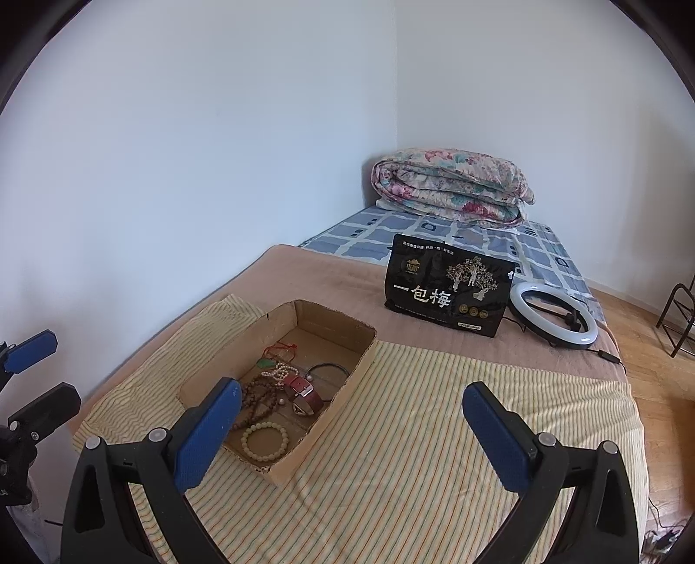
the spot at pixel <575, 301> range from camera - 517 millimeters.
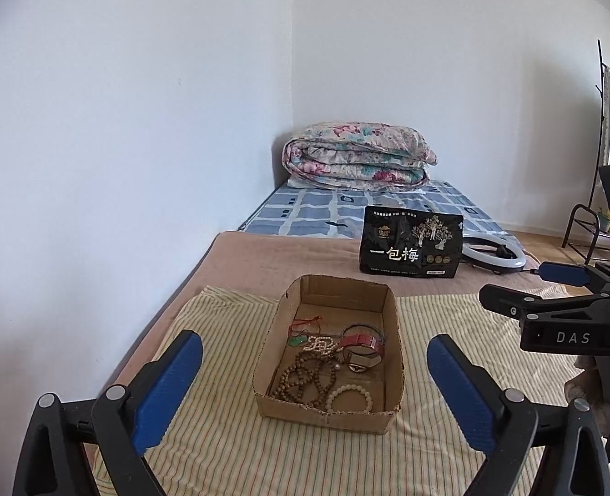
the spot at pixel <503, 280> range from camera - 577 millimeters.
